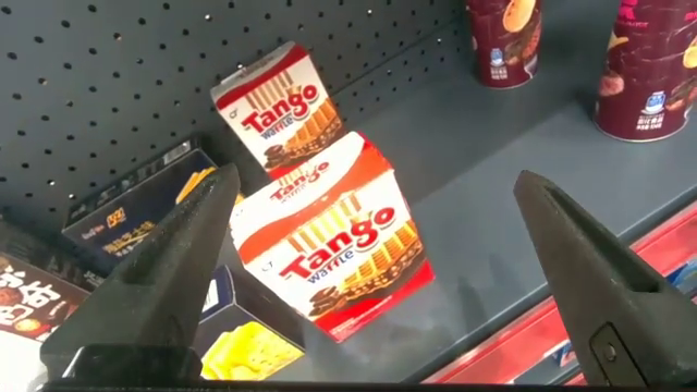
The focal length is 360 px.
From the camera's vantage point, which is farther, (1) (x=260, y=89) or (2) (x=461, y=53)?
(2) (x=461, y=53)

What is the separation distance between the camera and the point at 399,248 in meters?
0.250

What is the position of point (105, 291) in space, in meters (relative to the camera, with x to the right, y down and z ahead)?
(-0.049, 0.018, 0.071)

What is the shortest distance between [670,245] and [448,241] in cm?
16.0

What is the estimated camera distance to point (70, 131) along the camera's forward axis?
334 millimetres

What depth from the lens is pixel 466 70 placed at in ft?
1.491

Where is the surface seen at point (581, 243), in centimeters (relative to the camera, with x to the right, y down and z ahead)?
(5.9, 1.1, 9.2)

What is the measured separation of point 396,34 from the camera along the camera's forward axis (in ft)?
1.352

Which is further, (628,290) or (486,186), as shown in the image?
(486,186)

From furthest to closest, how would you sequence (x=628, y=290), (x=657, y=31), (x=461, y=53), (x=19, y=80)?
(x=461, y=53), (x=19, y=80), (x=657, y=31), (x=628, y=290)

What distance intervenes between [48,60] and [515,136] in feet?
1.410

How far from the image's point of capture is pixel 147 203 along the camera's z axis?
0.368 meters

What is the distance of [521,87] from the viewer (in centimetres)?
40.3

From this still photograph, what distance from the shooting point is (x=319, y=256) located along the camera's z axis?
216mm

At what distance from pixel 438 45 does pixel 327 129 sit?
0.185m

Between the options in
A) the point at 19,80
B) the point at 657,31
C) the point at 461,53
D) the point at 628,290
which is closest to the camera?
the point at 628,290

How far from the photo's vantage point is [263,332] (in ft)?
0.819

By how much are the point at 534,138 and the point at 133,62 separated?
0.387 m

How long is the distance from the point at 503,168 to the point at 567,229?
26.5 cm

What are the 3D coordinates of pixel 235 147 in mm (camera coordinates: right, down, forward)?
(-133, -62, 416)

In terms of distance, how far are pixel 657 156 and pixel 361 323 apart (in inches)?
11.12

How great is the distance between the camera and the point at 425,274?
11.19 inches
